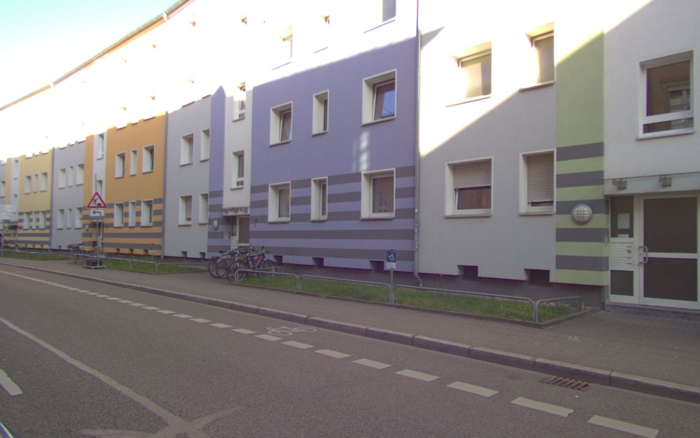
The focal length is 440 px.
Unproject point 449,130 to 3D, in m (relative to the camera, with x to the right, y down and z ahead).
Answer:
(2.51, -2.16, 11.12)

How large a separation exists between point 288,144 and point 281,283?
16.7 ft

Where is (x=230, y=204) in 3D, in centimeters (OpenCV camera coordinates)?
(-483, -59, 1823)

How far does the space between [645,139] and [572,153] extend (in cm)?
130

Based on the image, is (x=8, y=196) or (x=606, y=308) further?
(x=8, y=196)

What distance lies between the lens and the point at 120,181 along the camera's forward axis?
84.4 ft

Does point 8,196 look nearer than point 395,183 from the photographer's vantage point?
No

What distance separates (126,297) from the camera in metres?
11.6

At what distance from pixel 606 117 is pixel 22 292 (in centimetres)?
1454

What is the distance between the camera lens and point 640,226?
845 cm

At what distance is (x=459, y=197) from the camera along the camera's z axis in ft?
37.0

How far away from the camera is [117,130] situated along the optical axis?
26.3 m

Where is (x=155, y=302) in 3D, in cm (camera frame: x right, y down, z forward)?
(-462, 193, 1075)

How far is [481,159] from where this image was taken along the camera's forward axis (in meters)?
10.5

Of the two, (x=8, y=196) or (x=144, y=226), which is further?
(x=8, y=196)

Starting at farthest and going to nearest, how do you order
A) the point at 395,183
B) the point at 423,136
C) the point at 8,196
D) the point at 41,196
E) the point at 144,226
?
the point at 8,196 > the point at 41,196 > the point at 144,226 > the point at 395,183 > the point at 423,136

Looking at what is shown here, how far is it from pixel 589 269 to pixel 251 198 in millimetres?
12118

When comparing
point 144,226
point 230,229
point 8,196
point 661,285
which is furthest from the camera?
point 8,196

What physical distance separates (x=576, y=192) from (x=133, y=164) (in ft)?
76.2

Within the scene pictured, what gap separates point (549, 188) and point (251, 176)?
36.4 feet

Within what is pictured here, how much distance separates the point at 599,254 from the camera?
855cm

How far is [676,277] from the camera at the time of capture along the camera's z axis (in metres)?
8.02

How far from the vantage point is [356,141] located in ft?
43.7
